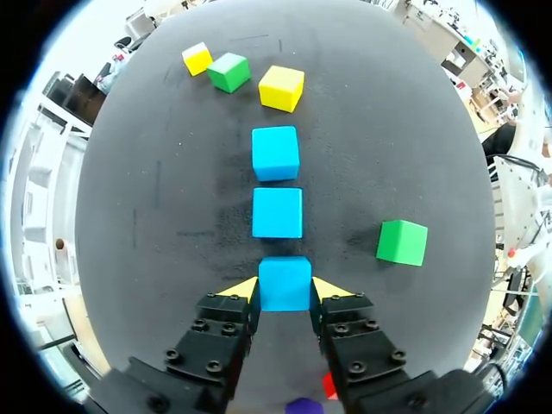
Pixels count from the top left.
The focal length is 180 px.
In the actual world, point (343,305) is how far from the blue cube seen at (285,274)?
I get 40 millimeters.
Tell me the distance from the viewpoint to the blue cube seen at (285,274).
I'd estimate 100 millimeters.
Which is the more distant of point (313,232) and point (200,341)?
The farther one is point (313,232).
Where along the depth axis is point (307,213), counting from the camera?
Maybe 139 millimeters.
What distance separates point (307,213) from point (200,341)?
approx 112 millimeters
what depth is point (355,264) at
That's 134 millimeters.
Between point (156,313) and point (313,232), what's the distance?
I'd say 173 millimeters.
